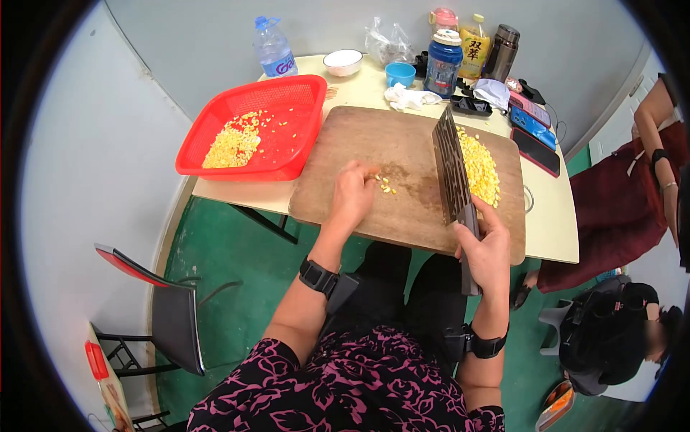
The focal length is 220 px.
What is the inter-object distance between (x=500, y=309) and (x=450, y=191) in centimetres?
19.3

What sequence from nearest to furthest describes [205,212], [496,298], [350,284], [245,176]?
[496,298] → [350,284] → [245,176] → [205,212]

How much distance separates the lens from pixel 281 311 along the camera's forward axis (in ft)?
1.005

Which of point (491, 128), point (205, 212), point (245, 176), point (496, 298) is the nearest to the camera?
point (496, 298)

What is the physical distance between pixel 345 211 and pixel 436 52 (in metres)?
0.429

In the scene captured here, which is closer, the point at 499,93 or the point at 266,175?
the point at 266,175

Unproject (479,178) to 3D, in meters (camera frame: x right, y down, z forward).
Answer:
(0.221, -0.073, 0.361)

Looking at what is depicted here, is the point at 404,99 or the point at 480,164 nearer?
the point at 480,164

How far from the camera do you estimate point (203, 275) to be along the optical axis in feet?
3.720

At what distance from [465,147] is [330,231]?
31.0 centimetres

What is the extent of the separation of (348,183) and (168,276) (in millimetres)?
1671

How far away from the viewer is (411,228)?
35.7cm

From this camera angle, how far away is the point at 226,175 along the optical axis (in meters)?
0.410

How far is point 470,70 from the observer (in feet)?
1.620

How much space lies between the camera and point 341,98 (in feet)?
1.703

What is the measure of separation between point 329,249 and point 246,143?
0.376 meters

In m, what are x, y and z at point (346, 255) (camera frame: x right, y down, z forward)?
(-0.065, 0.193, 1.133)

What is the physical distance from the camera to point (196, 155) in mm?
458

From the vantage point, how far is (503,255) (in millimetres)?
216

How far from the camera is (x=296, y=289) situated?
0.322m

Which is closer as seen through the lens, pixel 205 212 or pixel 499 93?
pixel 499 93

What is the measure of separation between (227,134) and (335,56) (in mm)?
377

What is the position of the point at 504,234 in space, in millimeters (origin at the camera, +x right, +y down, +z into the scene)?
(175, 20, 225)
